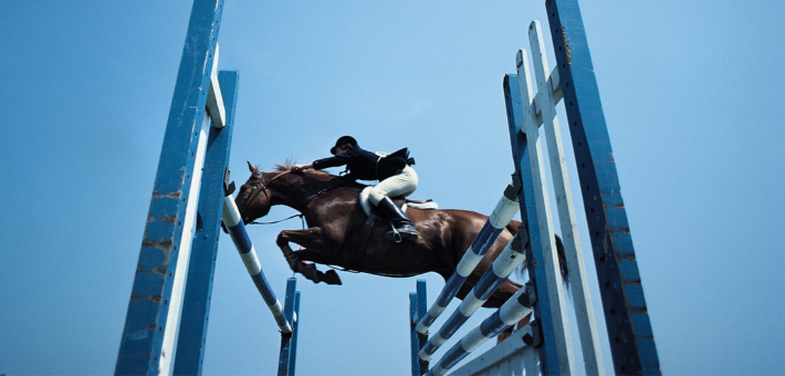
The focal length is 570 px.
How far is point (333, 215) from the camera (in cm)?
425.1
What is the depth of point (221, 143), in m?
2.048
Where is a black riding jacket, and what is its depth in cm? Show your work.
Pixel: (364, 164)
Opposite edges: (314, 160), (405, 166)
Size in the image = √((405 - 314)² + (166 - 160)²) = 91 px
Real size ≈ 72.5 cm
Depth = focal length × real size / size in the image = 570 × 72.5 / 91 = 454.1 cm
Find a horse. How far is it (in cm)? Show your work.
Pixel: (366, 248)
Opposite edges: (238, 197), (558, 243)
Size in the image = √((558 - 238)² + (243 - 197)²) = 323 px
Real size ≈ 242.5 cm
Depth = focal length × real size / size in the image = 570 × 242.5 / 323 = 427.9 cm
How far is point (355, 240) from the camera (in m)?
4.158
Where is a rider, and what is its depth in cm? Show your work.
Pixel: (375, 170)
Opposite edges: (335, 144), (416, 230)
Size in the image = √((416 - 335)² + (230 - 144)²) = 118 px
Real size ≈ 93.8 cm
Depth = focal length × real size / size in the image = 570 × 93.8 / 118 = 453.1 cm
